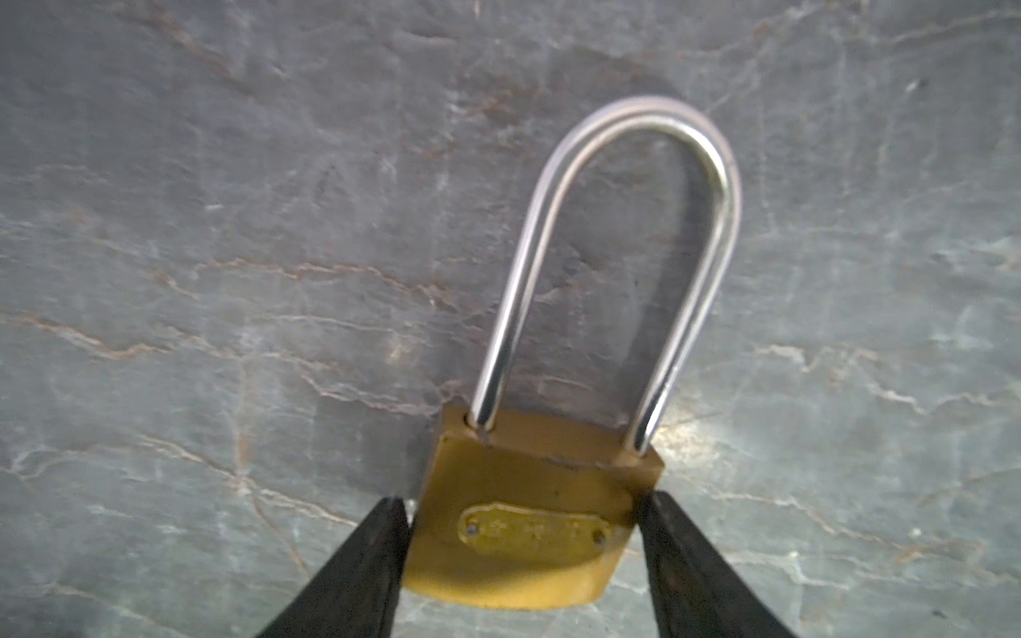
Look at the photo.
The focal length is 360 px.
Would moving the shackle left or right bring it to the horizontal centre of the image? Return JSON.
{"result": "left"}

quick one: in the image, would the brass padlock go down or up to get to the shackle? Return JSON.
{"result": "up"}

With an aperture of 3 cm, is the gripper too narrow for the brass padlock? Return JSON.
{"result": true}

